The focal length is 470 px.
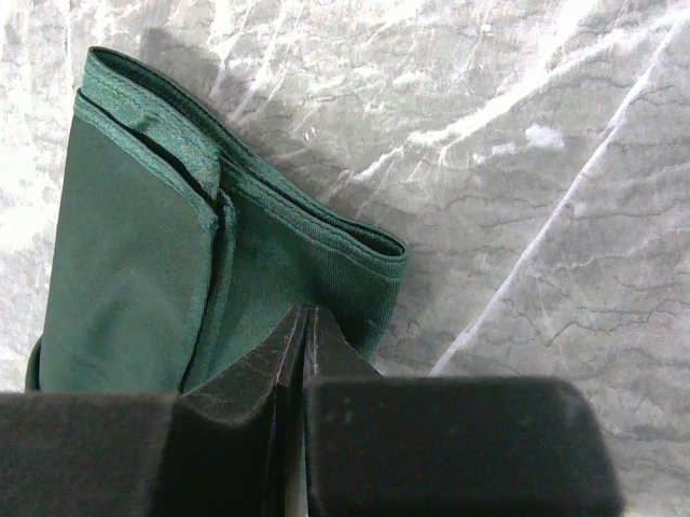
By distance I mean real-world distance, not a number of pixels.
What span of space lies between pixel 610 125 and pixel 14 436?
0.117m

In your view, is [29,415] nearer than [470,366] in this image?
Yes

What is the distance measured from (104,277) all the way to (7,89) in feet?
0.387

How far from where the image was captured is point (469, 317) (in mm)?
130

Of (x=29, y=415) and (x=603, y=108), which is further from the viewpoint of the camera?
(x=603, y=108)

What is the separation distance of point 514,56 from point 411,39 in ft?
0.090

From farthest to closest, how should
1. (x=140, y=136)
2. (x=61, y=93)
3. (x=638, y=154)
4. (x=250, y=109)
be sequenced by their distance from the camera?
(x=61, y=93), (x=140, y=136), (x=250, y=109), (x=638, y=154)

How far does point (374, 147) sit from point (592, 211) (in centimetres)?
5.9

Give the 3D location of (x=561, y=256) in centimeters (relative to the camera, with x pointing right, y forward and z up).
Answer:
(5.2, 11.5, 0.0)

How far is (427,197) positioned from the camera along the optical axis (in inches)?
5.10

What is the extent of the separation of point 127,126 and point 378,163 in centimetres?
10.6

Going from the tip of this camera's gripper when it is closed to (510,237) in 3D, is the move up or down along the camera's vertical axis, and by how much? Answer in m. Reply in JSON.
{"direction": "up", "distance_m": 0.023}

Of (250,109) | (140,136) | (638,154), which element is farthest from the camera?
(140,136)

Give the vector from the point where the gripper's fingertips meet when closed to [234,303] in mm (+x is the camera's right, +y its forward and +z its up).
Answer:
(-30, 23, 1)

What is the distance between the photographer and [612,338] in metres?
0.113

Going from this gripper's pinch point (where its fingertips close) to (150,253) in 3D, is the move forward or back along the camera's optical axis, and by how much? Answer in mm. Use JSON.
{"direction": "forward", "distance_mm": 37}

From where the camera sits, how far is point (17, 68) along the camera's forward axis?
0.729 feet

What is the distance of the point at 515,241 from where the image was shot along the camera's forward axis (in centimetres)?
12.0

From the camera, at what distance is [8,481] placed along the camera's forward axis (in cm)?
2.9

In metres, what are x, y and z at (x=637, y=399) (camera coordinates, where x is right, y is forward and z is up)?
(0.069, 0.113, -0.033)

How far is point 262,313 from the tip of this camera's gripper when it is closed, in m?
0.025

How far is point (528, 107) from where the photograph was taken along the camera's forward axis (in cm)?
11.2

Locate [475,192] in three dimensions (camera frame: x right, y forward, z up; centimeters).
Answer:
(3.4, 12.2, 1.7)

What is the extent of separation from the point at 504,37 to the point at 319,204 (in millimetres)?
67

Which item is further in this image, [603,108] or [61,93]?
[61,93]

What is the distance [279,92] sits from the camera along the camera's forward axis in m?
0.147

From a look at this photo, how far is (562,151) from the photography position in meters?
0.111
